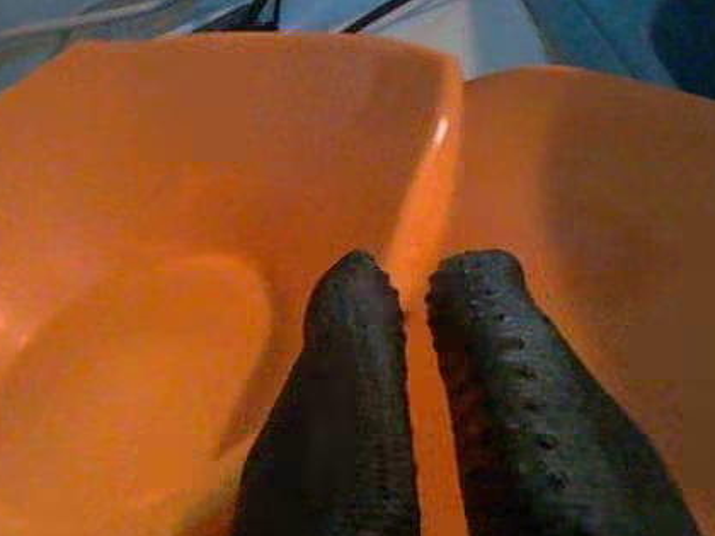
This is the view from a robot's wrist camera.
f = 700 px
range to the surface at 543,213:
18.2 cm.
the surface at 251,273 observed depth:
20.1 cm.
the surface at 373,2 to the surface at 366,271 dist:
36.6 cm.
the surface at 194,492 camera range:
9.0 cm.
